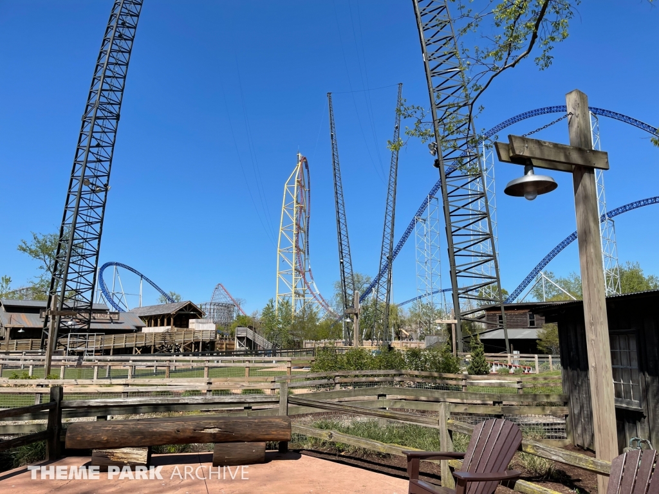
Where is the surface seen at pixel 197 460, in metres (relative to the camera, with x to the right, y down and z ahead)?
(-1.72, 2.78, 6.24)

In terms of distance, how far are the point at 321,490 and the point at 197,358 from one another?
17.5 m

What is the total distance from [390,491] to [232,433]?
6.75 ft

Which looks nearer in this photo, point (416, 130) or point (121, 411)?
point (121, 411)

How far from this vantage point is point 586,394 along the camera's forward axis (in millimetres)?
7234

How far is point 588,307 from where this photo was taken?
12.7 ft

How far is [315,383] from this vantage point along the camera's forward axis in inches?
385

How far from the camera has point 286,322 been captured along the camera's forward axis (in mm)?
46812

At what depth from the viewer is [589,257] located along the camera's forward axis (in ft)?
12.6

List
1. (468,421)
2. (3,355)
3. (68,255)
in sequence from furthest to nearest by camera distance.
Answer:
(68,255) > (3,355) > (468,421)

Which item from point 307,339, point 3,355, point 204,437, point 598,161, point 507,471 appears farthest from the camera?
point 307,339

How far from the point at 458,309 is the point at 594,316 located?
16.4m

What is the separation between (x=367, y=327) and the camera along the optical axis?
60094 millimetres

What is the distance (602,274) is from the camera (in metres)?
3.88

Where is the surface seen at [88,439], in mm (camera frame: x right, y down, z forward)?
(-2795, 2235, 5555)

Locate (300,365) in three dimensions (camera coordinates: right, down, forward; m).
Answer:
(-1.28, 5.17, 20.95)

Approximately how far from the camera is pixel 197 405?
23.2 feet

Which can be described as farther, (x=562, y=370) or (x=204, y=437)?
(x=562, y=370)

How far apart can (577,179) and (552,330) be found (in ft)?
96.4

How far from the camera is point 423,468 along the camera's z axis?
623cm

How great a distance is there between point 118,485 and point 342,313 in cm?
6111

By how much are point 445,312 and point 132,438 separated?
1891 inches

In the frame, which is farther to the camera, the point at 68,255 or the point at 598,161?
the point at 68,255
